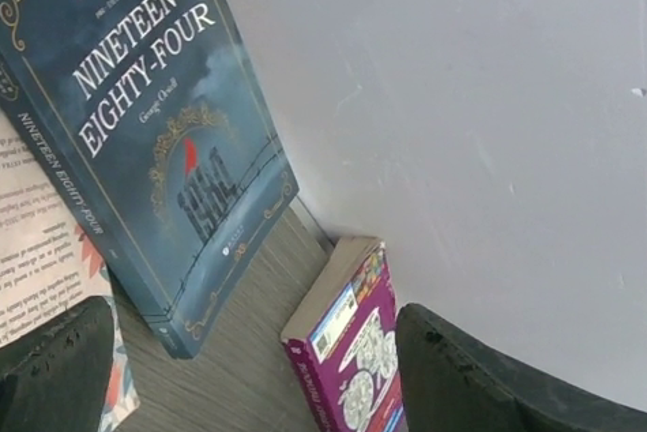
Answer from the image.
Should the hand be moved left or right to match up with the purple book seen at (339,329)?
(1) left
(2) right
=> (2)
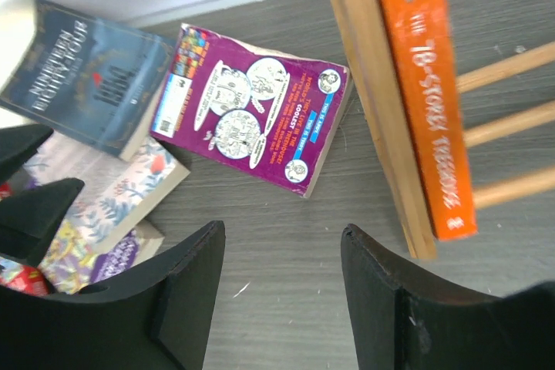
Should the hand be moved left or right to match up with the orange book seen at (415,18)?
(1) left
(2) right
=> (2)
